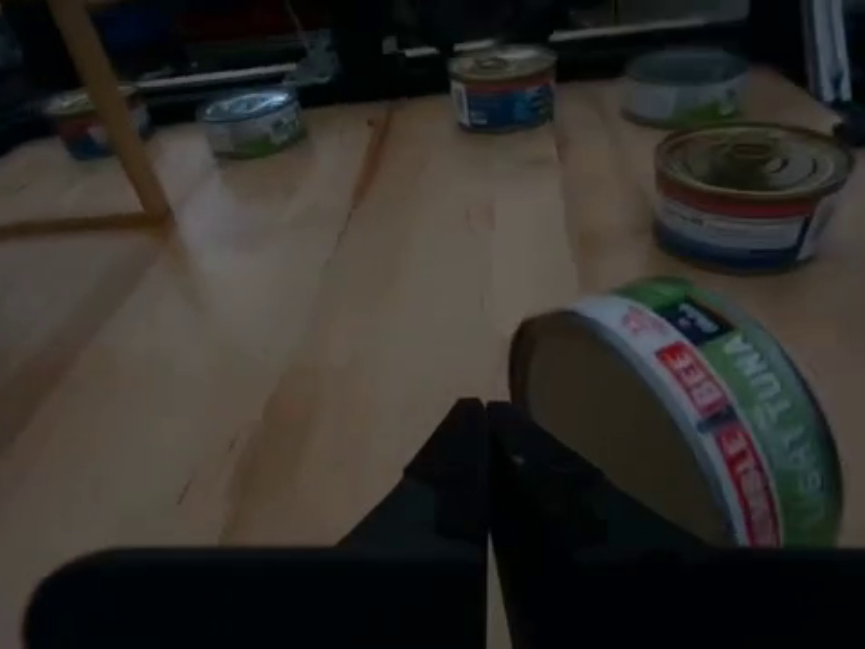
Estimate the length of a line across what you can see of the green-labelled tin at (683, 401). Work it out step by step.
Actual size ≈ 6.8 cm
Edge pixels: (567, 308), (838, 526)
Apparent size = √((838 - 567)² + (526 - 308)²) = 348 px
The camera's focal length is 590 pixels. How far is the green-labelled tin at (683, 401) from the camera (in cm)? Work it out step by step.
Depth = focal length · actual size / apparent size = 590 · 6.8 / 348 = 11.5 cm
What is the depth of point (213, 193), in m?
0.420
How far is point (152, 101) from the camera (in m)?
0.576
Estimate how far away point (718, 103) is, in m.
0.397
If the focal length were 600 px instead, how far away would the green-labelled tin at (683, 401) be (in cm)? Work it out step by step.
Depth = focal length · actual size / apparent size = 600 · 6.8 / 348 = 11.7 cm
